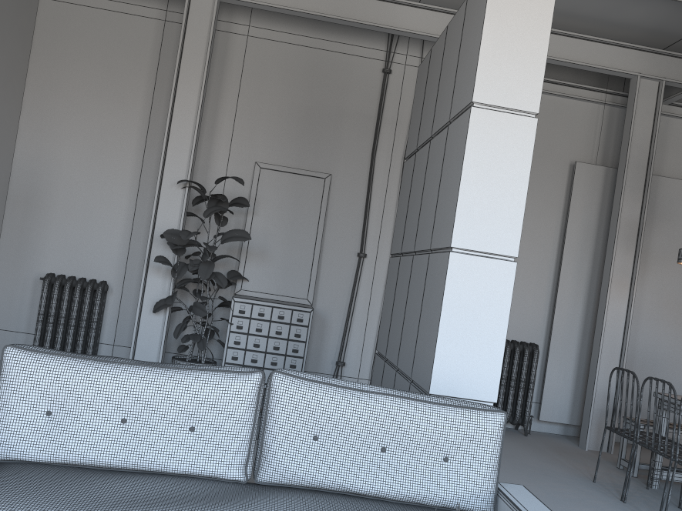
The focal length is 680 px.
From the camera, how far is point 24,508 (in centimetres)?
213

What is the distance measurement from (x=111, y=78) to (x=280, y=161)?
1.95m

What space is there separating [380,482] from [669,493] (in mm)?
2900

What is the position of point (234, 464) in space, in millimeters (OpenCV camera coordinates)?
(-413, 813, 2650)

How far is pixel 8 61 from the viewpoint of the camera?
6626 mm

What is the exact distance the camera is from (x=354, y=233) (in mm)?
7378

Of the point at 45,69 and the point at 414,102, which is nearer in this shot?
the point at 414,102

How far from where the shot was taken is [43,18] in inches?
280

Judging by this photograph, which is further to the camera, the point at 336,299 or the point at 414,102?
the point at 336,299

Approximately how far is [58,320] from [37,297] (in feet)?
1.18

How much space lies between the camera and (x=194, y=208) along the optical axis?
7226mm

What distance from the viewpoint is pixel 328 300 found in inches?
289

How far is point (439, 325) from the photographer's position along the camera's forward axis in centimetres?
377

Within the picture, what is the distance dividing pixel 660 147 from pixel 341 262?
3.85m

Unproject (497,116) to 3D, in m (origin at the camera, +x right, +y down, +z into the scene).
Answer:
(0.87, -0.78, 3.82)

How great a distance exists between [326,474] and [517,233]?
6.00 feet

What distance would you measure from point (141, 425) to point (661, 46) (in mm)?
6933

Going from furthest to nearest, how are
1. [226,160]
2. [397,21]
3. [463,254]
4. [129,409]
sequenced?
[226,160] → [397,21] → [463,254] → [129,409]

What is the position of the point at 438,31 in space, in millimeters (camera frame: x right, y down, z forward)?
(971, -2239, 6851)

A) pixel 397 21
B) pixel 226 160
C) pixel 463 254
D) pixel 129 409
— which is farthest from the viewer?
pixel 226 160

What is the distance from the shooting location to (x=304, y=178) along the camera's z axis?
731cm

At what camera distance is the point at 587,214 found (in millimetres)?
7445
